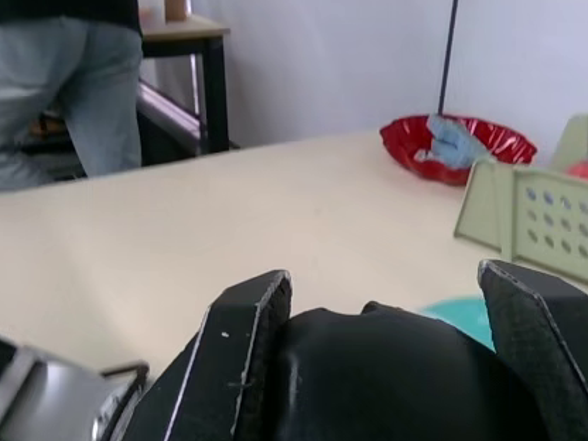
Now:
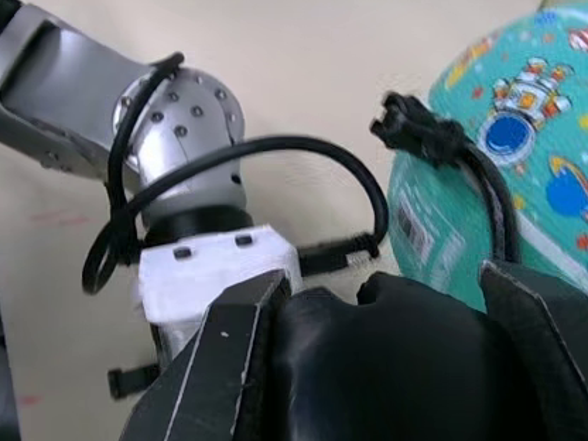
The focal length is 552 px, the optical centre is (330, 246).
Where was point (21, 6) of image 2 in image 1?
[17, 350]
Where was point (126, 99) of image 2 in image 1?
[102, 416]
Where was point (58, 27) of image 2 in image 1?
[45, 363]
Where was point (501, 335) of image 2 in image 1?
on the gripper
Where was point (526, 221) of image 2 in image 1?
out of view
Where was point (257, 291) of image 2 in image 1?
on the gripper
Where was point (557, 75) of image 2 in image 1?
hidden
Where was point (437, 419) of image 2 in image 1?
on the gripper
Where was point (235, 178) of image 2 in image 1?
out of view
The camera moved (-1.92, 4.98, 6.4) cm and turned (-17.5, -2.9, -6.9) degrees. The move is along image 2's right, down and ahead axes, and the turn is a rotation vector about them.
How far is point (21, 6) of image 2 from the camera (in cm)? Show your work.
In image 1: (17, 350)
Lens distortion: small
With the camera's turn undone = (17, 350) rotated by (17.5, 2.9, 6.9) degrees = (53, 144)
Disparity in y = 144 - 6 = 138 px
Pixels from centre = 144 - 246 = -102 px
Depth = (focal length * move down - pixels from centre * move ahead) / disparity = (552 * 4.98 - (-102) * 6.4) / 138 = (2748.96 - (-652.8)) / 138 = 3401.76 / 138 = 24.7 cm
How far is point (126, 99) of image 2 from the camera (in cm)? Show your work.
In image 1: (102, 416)
Lens distortion: small
With the camera's turn undone = (102, 416) rotated by (17.5, 2.9, 6.9) degrees = (134, 216)
Disparity in y = 216 - 99 = 117 px
Pixels from centre = 216 - 246 = -30 px
Depth = (focal length * move down - pixels from centre * move ahead) / disparity = (552 * 4.98 - (-30) * 6.4) / 117 = (2748.96 - (-192)) / 117 = 2940.96 / 117 = 25.1 cm
